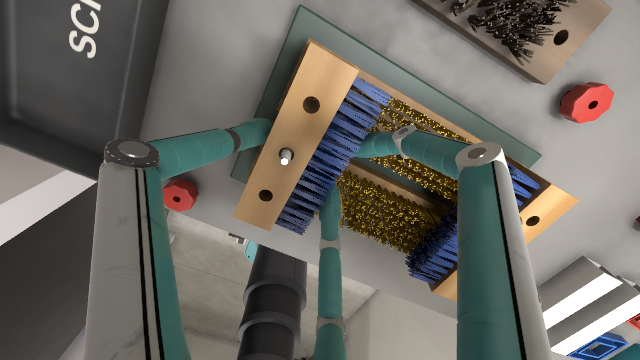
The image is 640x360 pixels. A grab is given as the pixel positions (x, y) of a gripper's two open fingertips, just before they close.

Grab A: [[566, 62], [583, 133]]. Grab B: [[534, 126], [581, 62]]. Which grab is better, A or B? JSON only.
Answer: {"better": "A", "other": "slips"}

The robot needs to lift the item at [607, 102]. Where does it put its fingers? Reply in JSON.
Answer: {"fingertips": [[554, 131], [598, 66]]}

